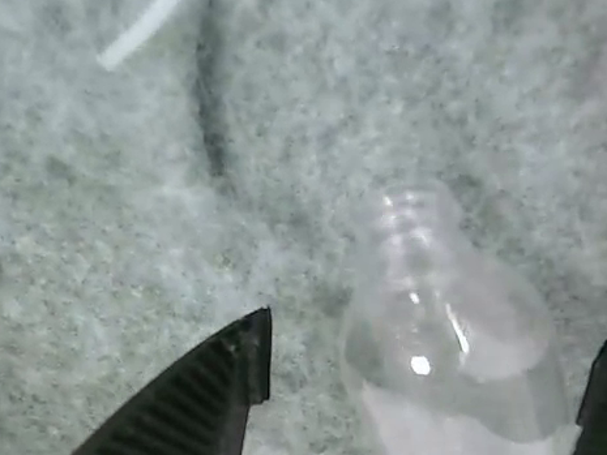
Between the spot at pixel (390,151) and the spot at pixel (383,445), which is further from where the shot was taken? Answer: spot at pixel (383,445)
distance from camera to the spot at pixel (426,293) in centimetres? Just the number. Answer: 13.4
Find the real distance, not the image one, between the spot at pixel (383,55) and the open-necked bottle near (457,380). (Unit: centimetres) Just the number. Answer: 7.6
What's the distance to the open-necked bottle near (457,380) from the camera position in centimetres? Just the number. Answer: 13.7
